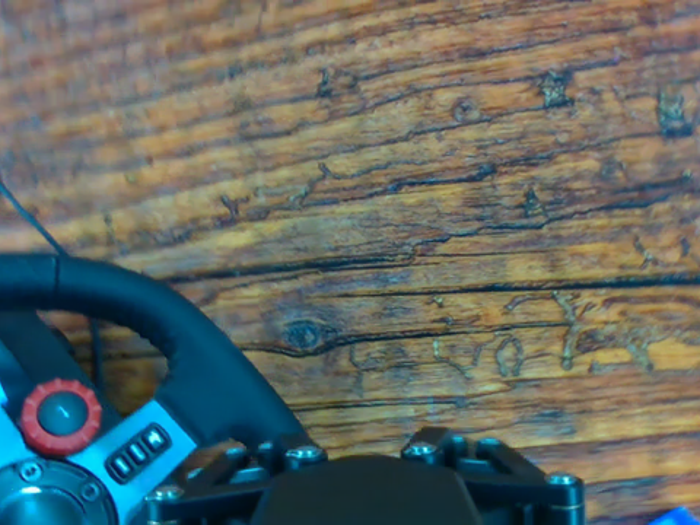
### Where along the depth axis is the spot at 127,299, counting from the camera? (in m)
I'd say 0.356 metres.

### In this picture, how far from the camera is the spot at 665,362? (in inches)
Approximately 16.7 inches.

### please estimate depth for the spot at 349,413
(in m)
Roughly 0.448 metres.

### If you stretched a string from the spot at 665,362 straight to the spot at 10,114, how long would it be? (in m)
That's roughly 0.481 metres.

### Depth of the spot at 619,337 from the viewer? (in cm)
About 42.8 centimetres from the camera.

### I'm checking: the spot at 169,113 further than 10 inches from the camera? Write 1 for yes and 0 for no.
1

